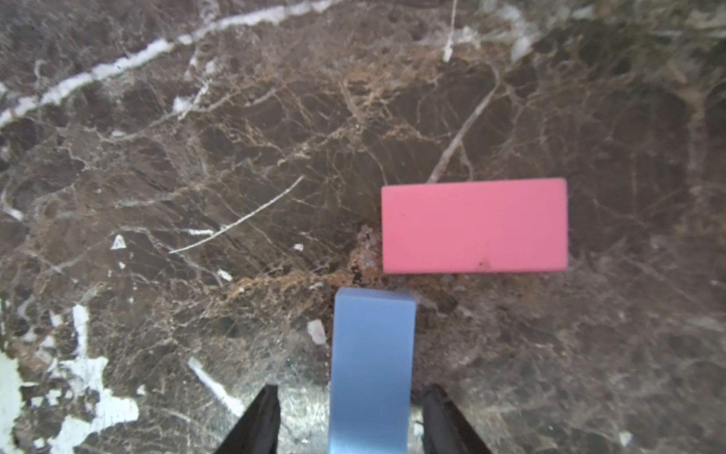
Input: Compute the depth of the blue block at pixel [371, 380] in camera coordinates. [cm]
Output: 10.1 cm
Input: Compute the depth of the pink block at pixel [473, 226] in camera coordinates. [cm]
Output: 10.1 cm
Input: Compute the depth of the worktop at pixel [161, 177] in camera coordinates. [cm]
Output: 12.3 cm
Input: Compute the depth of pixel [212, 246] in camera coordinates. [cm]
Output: 12.2 cm
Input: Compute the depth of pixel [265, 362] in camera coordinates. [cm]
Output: 12.0 cm
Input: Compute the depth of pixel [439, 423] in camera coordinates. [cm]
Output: 7.8 cm
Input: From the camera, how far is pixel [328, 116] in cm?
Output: 11.9 cm
